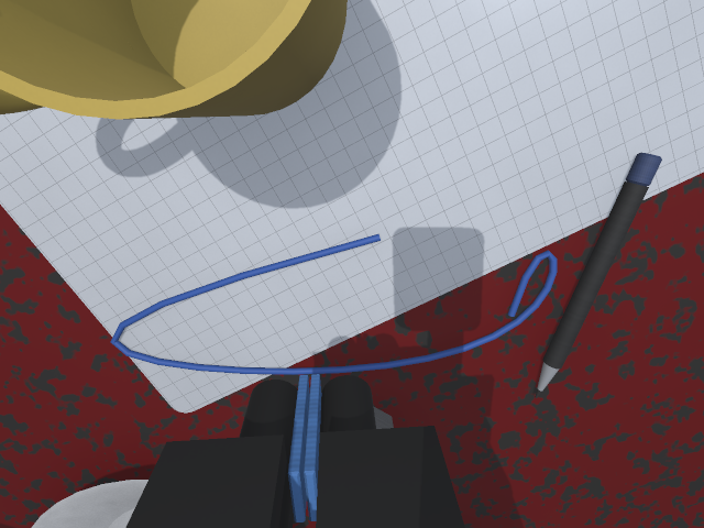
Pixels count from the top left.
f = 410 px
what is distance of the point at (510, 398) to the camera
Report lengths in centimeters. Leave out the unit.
22.4
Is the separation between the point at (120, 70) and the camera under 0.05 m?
no
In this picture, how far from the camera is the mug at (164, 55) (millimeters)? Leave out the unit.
157
